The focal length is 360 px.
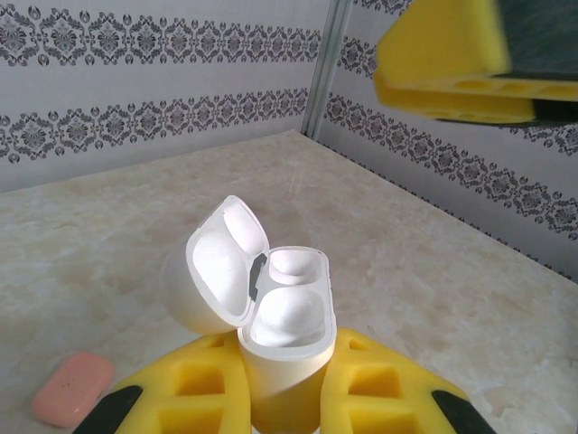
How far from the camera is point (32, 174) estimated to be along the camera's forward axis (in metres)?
0.533

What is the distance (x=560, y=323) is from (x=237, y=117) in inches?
26.74

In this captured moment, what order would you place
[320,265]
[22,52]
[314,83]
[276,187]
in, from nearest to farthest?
[320,265] → [22,52] → [276,187] → [314,83]

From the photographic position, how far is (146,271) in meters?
0.438

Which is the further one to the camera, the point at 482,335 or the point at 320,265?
the point at 482,335

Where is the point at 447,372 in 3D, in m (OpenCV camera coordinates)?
(0.187, 0.174, 0.401)

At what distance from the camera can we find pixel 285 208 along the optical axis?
0.614m

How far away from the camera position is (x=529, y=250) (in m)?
0.695

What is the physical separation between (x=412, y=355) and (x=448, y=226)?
1.118 ft

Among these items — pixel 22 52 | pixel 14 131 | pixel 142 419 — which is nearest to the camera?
pixel 142 419

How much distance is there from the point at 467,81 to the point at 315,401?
93 millimetres

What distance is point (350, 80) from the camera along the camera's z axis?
33.58 inches

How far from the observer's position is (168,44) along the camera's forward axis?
23.06 inches

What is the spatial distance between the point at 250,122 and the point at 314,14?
27.6cm

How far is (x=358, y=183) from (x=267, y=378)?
2.305 feet

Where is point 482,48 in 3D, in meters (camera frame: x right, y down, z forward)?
(0.051, -0.044, 0.090)

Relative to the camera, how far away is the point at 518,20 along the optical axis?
3.44 inches

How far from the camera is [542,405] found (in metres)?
0.388

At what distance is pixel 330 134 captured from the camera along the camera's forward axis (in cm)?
94.0

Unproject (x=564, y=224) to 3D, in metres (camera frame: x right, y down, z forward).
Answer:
(0.516, 0.009, 0.643)

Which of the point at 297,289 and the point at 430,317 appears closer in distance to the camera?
the point at 297,289

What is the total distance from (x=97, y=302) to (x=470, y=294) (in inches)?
19.65
